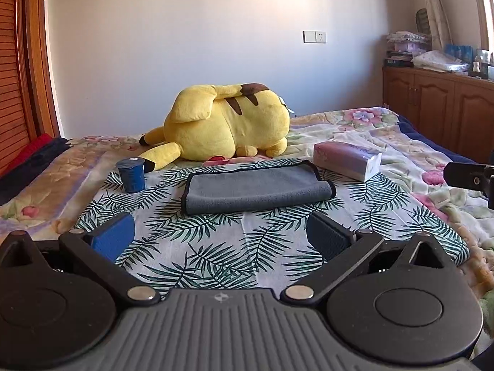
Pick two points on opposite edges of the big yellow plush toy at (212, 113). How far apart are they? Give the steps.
Physical size ~ 21.2 cm
Edges: (209, 85), (217, 156)
Apparent size = sqrt((217 - 209)**2 + (156 - 85)**2) = 71 px
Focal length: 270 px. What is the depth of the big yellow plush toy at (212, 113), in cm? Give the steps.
Distance = focal length * physical size / apparent size = 270 * 21.2 / 71 = 80.6 cm
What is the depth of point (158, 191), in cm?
57.5
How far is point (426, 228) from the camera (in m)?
0.345
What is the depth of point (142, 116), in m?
1.789
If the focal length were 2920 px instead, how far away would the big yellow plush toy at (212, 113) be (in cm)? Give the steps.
Distance = focal length * physical size / apparent size = 2920 * 21.2 / 71 = 871.9 cm
